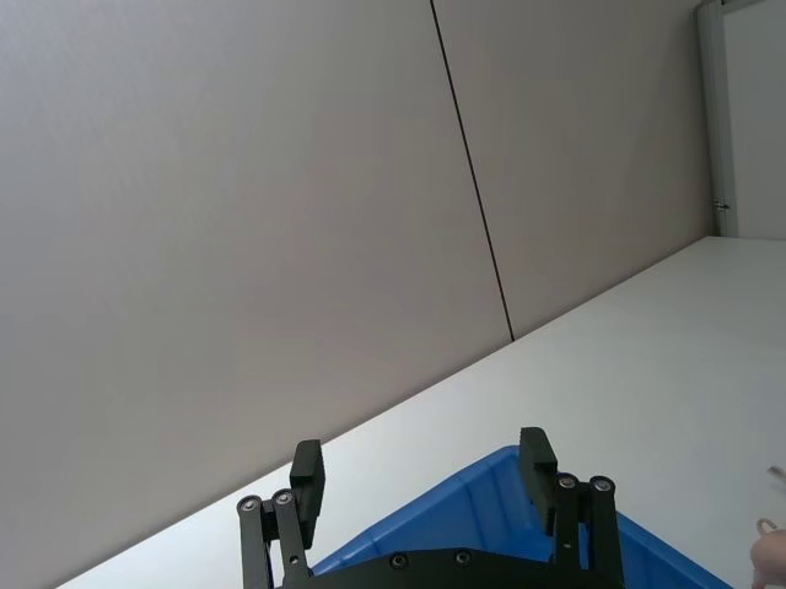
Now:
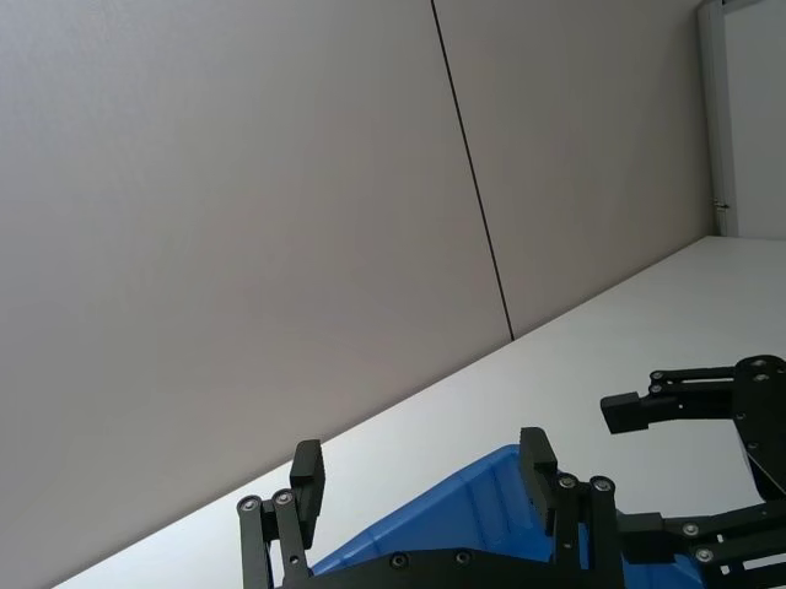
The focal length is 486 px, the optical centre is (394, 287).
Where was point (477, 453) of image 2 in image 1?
[477, 454]
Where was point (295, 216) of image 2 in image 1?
[295, 217]
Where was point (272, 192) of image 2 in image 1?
[271, 193]
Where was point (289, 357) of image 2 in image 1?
[289, 358]
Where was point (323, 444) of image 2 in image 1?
[323, 445]
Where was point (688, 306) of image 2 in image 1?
[688, 306]
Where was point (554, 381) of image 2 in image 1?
[554, 381]
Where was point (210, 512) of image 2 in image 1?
[210, 512]
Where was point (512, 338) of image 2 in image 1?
[512, 338]
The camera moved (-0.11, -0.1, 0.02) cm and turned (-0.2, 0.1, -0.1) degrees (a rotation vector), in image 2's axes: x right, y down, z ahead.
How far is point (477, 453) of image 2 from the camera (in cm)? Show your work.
Same point in image 1: (477, 454)
Lens distortion: small
Corrected for the turn = (477, 454) rotated by (0.2, -0.1, 0.1) degrees = (476, 452)
Parallax in x = 476 − 477 = -1 px, too small to triangulate
Depth by eye ≈ 46.2 cm
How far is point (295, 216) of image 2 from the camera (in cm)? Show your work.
Same point in image 1: (295, 217)
Lens distortion: small
Corrected for the turn = (295, 217) rotated by (0.2, -0.1, 0.1) degrees = (294, 215)
Parallax in x = 294 − 295 = -1 px, too small to triangulate
Depth by eye ≈ 50.4 cm
